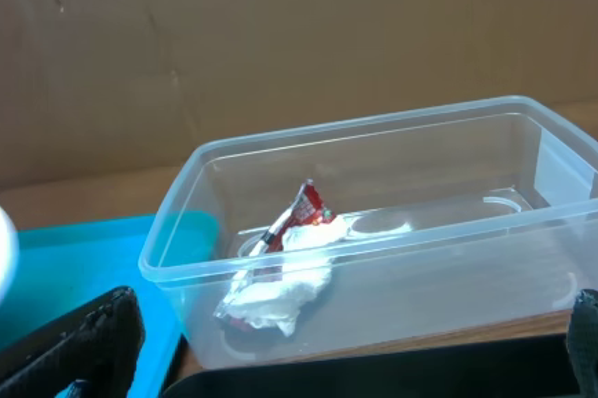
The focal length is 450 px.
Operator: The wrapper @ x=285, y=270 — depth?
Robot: 10.2 inches
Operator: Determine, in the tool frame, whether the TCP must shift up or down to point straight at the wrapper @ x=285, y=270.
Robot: Down
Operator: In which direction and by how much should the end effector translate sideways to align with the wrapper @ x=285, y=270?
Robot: Left 1.6 inches
